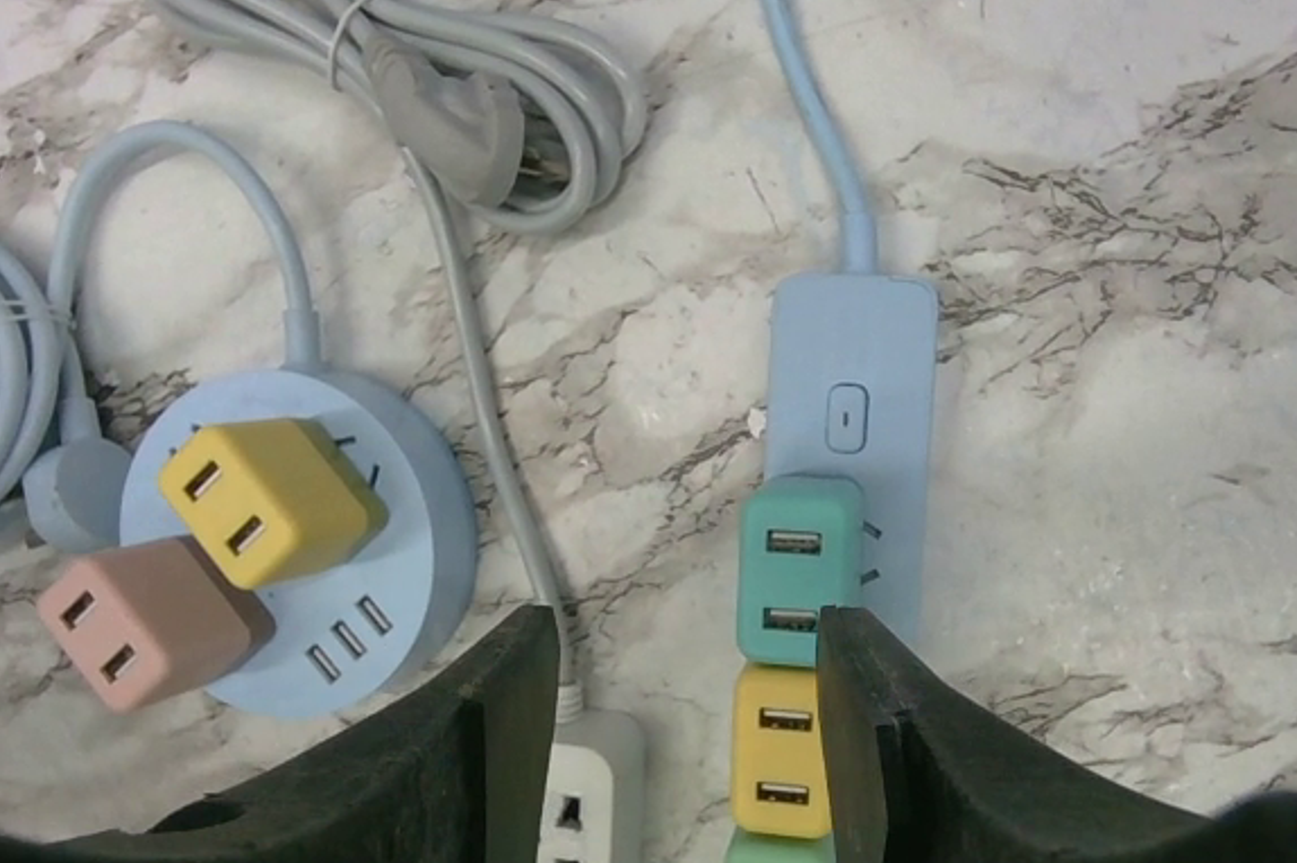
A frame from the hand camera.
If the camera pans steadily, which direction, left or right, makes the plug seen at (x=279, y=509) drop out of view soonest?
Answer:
Right.
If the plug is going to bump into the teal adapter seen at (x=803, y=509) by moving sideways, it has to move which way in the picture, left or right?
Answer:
Right.
